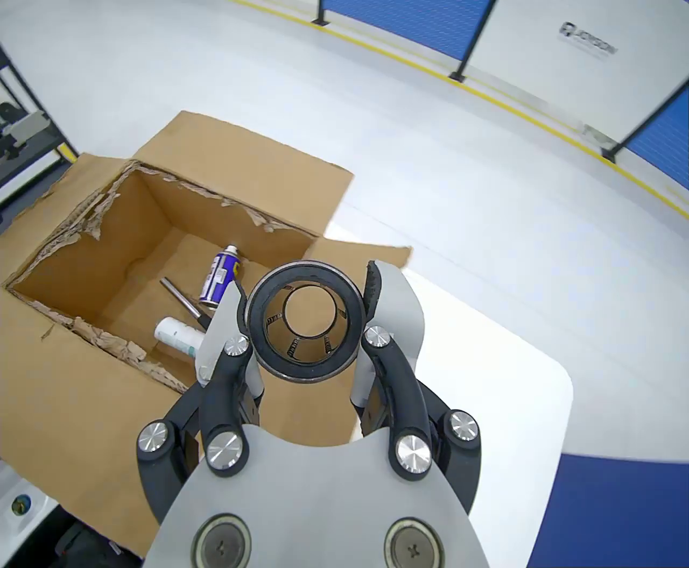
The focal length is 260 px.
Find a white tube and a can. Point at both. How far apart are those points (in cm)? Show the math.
White tube: at (178, 334), depth ~ 36.5 cm
Can: at (220, 274), depth ~ 43.1 cm
Difference across the image ~ 9.1 cm
Depth difference = 43.1 - 36.5 = 6.6 cm
Straight-line distance = sqrt(difference across the image**2 + depth difference**2) = sqrt(9.1**2 + 6.6**2) = 11.2 cm
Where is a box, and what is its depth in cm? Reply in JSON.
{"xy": [80, 376], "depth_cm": 24.9}
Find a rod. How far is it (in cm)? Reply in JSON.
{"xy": [180, 298], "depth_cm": 42.8}
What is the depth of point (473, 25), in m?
1.89
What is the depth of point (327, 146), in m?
1.65
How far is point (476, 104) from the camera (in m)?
2.14
